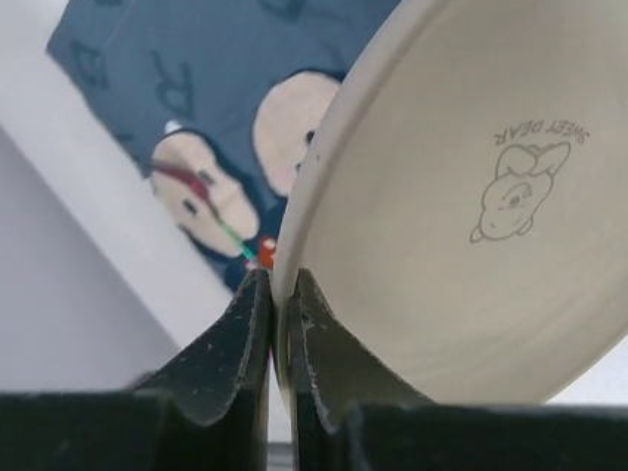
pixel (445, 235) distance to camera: 6.7 inches
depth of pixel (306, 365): 3.4 inches
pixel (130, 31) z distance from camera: 18.6 inches
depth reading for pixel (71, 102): 23.9 inches
